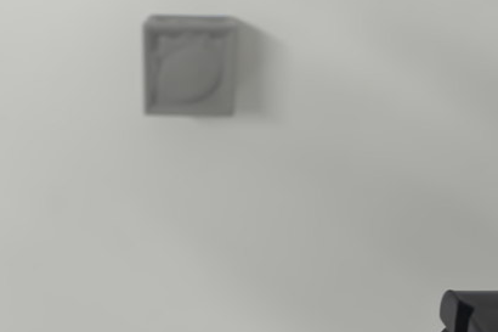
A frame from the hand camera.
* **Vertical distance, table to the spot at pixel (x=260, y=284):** 0 millimetres
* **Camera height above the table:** 399 millimetres
